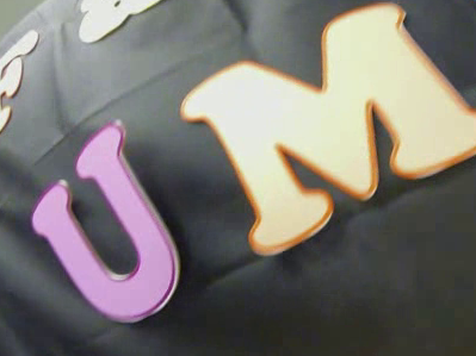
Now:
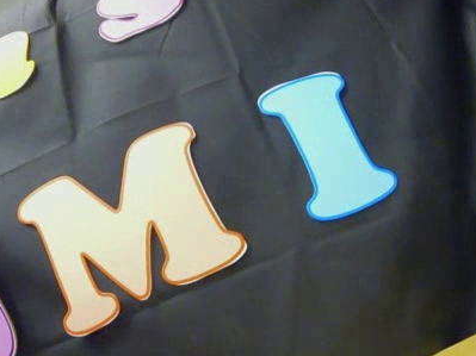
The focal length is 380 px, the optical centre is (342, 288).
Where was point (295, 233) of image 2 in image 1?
out of view
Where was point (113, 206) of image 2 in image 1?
[317, 86]
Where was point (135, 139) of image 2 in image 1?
[331, 20]
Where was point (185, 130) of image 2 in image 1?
[392, 9]
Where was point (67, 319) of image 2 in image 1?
[256, 232]
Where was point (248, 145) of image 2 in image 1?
[470, 27]
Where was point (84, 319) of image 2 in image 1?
[281, 229]
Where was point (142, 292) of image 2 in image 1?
[365, 187]
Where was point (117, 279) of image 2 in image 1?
[329, 172]
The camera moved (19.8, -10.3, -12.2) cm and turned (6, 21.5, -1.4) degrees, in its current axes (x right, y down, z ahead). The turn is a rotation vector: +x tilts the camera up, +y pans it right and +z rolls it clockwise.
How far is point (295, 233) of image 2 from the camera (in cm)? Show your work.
Match in image 1: out of view, so can't triangulate
Depth ~ 64.3 cm
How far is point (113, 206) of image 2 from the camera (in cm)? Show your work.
Match in image 1: (317, 86)
Lens distortion: too large to triangulate
Depth ~ 55.8 cm
